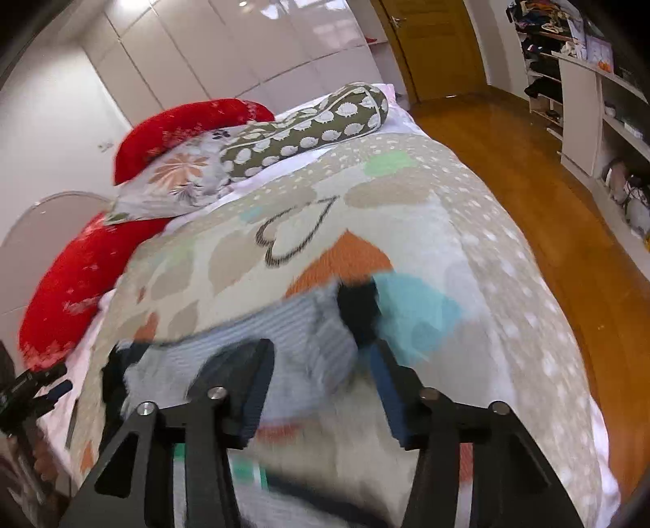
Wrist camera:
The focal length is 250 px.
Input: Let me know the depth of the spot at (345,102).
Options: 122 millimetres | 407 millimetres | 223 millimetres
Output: 407 millimetres
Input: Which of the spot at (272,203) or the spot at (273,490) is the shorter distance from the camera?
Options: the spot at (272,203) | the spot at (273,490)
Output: the spot at (273,490)
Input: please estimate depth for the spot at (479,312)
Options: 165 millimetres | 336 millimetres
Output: 165 millimetres
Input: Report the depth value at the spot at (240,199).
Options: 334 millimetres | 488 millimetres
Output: 488 millimetres
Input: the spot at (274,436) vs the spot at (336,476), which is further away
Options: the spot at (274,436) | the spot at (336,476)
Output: the spot at (274,436)
